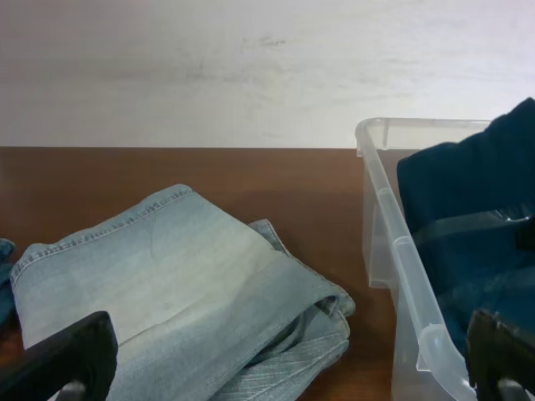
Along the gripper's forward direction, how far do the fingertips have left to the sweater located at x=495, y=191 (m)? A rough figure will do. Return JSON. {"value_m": 0.16}
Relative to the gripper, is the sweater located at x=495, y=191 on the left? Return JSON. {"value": false}
